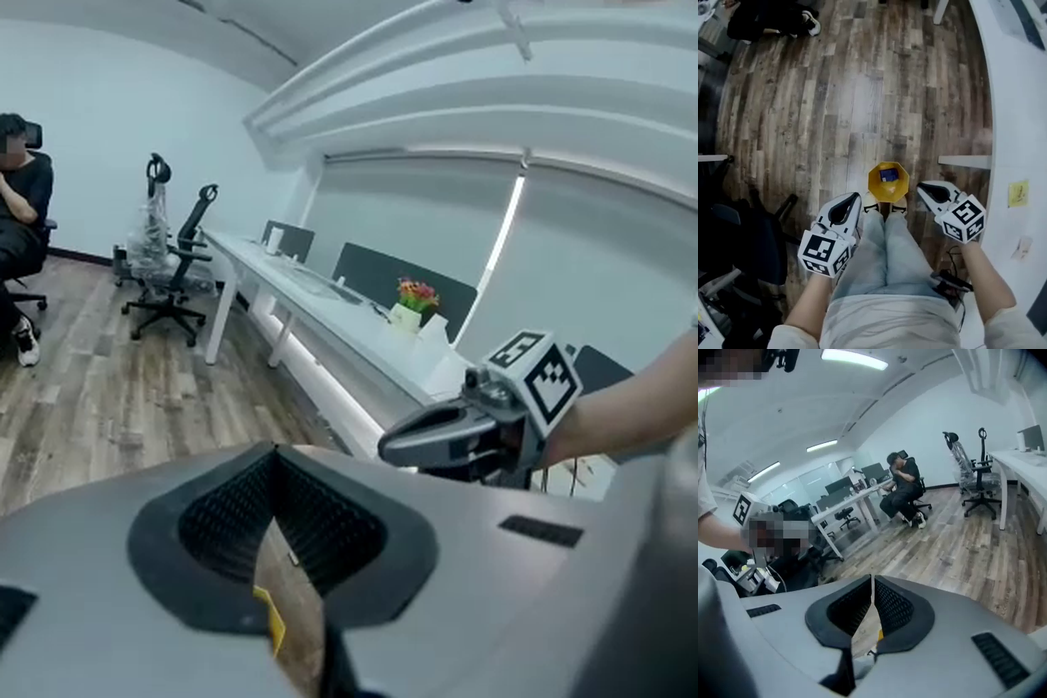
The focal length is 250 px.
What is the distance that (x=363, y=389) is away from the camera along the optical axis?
1.71 m

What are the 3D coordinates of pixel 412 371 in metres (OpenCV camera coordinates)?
(0.133, 0.048, 0.553)

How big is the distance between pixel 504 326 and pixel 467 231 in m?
0.52

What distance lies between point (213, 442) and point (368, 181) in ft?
6.59

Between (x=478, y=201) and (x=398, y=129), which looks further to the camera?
(x=398, y=129)

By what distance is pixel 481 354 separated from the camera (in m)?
1.22

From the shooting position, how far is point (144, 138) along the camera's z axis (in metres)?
1.45

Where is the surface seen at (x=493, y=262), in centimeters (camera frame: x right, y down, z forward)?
(71.6, -39.7, 118.9)

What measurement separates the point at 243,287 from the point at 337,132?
1.97 meters

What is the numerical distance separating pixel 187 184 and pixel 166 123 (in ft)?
2.30

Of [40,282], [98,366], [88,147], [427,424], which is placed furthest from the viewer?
[88,147]

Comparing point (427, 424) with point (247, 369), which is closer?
point (427, 424)

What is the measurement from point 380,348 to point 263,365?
1.37 m

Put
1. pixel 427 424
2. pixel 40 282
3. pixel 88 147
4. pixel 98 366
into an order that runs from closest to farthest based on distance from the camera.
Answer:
pixel 427 424
pixel 98 366
pixel 40 282
pixel 88 147

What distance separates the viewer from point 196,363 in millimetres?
1387

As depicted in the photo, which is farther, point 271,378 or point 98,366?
point 271,378

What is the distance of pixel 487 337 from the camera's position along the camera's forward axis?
47.46 inches

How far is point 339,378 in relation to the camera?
6.113 ft

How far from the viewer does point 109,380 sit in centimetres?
87.8

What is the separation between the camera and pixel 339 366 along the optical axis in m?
1.87

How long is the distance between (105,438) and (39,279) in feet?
5.92

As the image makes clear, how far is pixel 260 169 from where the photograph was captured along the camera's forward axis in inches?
94.32

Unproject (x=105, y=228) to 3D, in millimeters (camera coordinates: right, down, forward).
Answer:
(-2401, -1222, 1625)
